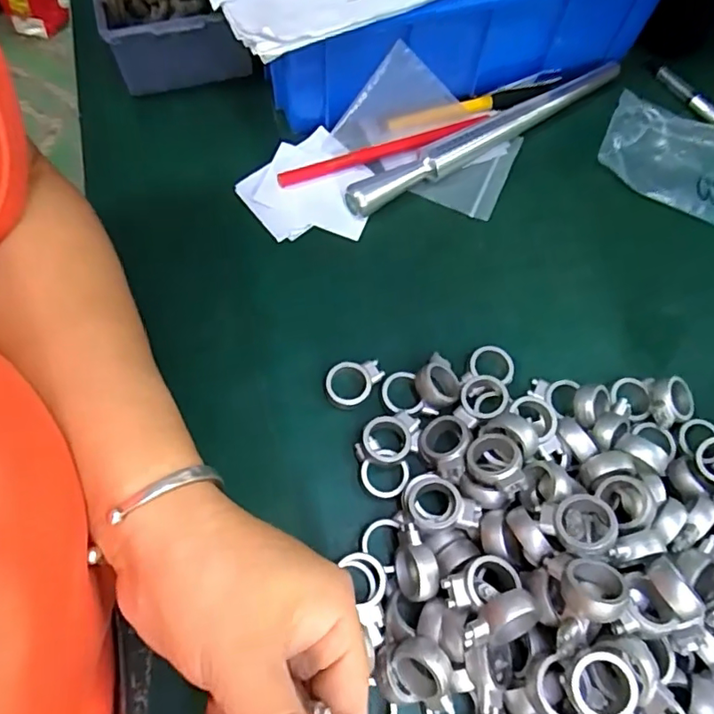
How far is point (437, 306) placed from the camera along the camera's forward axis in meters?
0.342

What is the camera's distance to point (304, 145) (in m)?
0.380

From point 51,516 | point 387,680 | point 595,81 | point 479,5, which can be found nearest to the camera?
point 51,516

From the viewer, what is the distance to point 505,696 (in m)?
0.240

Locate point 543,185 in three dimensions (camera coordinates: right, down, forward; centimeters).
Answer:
(12.9, -11.8, 38.1)

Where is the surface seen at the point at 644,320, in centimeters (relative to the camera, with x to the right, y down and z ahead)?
(18.0, -2.3, 34.6)

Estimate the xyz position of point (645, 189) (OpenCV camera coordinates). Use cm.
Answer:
(19.7, -11.4, 37.8)

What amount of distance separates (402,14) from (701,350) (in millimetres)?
269

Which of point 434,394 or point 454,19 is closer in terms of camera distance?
point 434,394

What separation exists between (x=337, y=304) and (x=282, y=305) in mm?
33

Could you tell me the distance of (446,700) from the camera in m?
0.240

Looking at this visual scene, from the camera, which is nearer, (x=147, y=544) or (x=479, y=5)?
(x=147, y=544)

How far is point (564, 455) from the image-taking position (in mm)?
286

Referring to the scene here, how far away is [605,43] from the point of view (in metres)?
0.392

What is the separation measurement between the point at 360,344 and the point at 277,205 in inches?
4.54

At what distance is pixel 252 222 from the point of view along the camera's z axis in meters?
0.365

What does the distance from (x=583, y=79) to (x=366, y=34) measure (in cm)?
17.7

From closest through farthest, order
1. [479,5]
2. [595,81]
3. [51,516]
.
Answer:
1. [51,516]
2. [479,5]
3. [595,81]

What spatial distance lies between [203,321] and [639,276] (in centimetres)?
27.7

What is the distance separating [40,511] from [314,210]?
0.246 meters

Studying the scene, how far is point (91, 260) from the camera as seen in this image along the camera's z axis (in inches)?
9.79

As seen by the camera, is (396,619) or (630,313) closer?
(396,619)

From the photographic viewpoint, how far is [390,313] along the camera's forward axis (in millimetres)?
336
